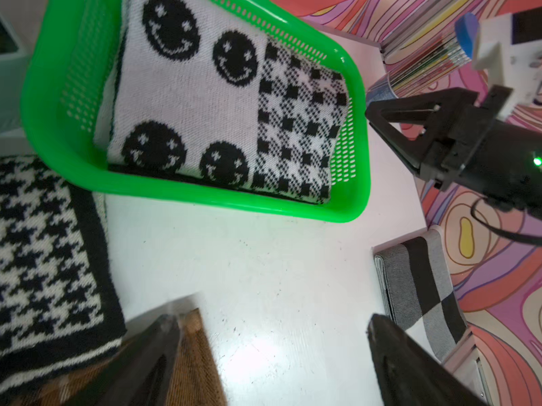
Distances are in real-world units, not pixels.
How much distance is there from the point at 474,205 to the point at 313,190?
1.459ft

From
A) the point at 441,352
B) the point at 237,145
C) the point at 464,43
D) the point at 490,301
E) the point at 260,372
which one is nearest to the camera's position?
the point at 237,145

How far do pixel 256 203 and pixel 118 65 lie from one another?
0.661 ft

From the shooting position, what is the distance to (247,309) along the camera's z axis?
0.317m

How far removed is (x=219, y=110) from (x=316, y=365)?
374 mm

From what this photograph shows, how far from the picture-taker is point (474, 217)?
523mm

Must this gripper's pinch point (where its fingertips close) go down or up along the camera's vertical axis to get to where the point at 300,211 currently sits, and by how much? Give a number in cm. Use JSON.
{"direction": "up", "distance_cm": 4.0}

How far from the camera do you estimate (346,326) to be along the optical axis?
0.392 meters

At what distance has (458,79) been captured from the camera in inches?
20.60

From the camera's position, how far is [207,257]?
0.302m

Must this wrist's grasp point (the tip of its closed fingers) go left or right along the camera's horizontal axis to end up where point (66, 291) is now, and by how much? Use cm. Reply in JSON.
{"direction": "left", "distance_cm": 17.8}

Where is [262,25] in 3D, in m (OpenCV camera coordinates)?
(-0.012, -0.230, 0.310)

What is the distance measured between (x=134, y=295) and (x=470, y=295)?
28.52 inches

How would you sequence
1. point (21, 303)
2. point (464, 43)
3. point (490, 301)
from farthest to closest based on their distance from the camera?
1. point (490, 301)
2. point (464, 43)
3. point (21, 303)

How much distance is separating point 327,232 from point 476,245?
0.408 metres

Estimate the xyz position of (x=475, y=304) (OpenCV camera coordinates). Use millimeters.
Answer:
(499, 232, 556)

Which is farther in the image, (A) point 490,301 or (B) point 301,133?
(A) point 490,301

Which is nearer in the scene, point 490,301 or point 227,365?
point 227,365

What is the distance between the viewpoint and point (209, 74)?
0.283 metres

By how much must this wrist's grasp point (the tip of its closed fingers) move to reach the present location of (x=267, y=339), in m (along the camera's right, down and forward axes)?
(-0.006, 0.131, 0.227)

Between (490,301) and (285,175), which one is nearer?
(285,175)

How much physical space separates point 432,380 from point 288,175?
26.9 centimetres

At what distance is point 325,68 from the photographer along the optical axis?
34.8 centimetres

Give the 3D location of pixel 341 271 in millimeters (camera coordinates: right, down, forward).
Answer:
(127, 114, 407)

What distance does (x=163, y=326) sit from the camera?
0.091m

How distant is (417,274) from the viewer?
0.473 metres

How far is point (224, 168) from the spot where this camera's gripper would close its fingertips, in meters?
0.213
